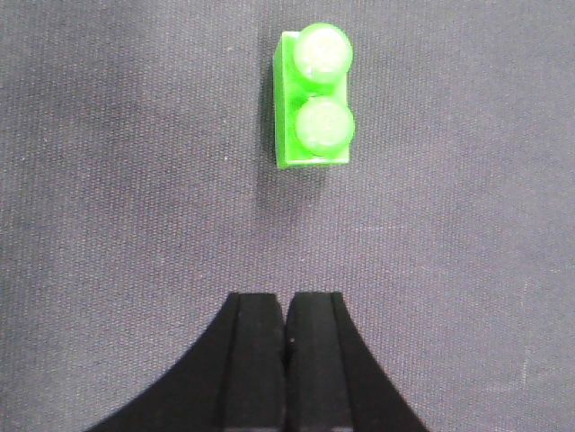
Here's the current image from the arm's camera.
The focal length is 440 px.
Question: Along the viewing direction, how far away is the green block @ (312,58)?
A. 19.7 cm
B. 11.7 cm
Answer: A.

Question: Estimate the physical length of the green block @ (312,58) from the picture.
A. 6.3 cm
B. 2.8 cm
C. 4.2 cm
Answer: A.

